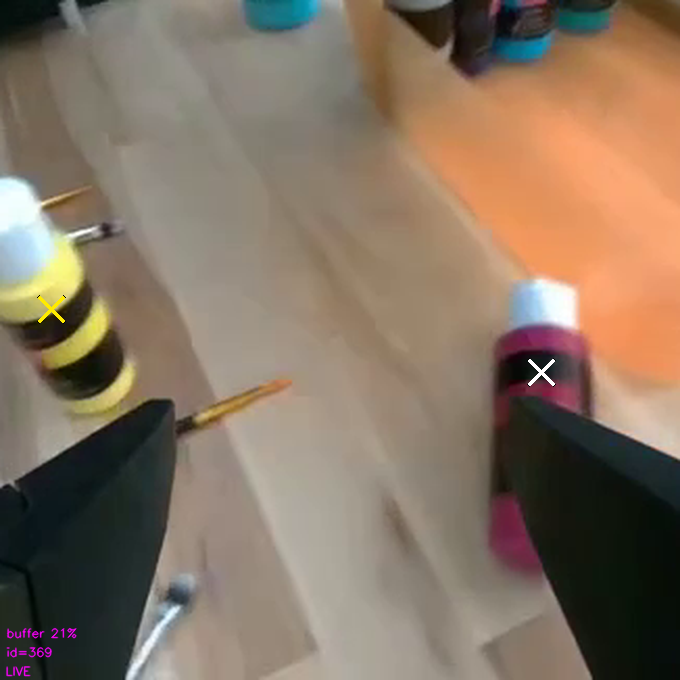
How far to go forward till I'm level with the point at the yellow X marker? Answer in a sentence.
To be level with the point at the yellow X marker, the gripper must still advance 11.0 centimetres.
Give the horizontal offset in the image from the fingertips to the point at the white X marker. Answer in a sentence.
Compared with the fingertips, the point at the white X marker sits off to the side by 7.3 centimetres right.
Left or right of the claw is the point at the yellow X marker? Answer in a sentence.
The point at the yellow X marker lies to the gripper's left.
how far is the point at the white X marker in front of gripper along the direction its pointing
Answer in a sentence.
Ignoring sideways offset, the point at the white X marker is ahead of the fingertips along the approach axis by 10.6 centimetres.
